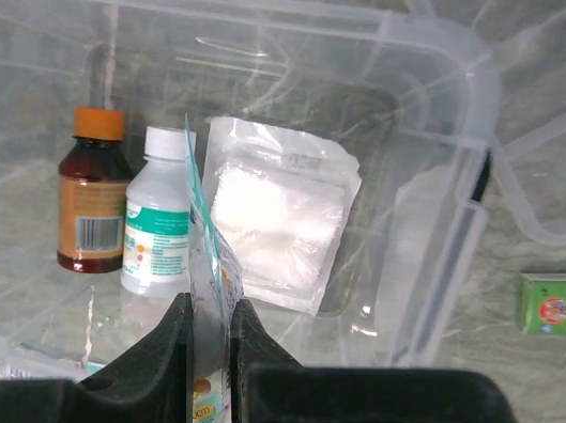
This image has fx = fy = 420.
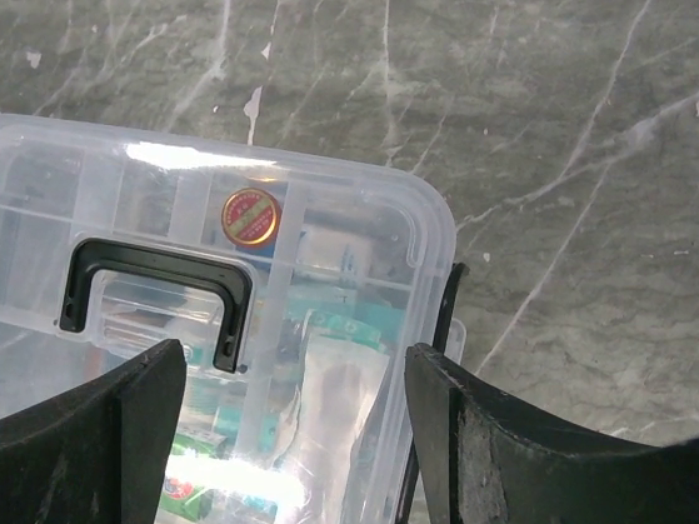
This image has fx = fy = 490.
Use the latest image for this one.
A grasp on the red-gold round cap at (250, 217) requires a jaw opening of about 23 millimeters.
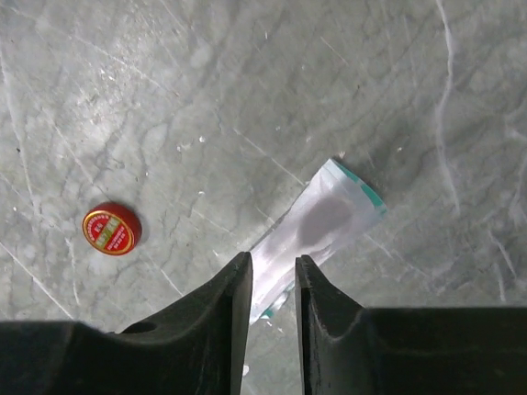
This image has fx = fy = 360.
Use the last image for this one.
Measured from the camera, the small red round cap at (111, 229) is 166 millimeters away.
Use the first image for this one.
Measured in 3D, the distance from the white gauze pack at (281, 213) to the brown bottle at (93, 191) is 112 millimeters.
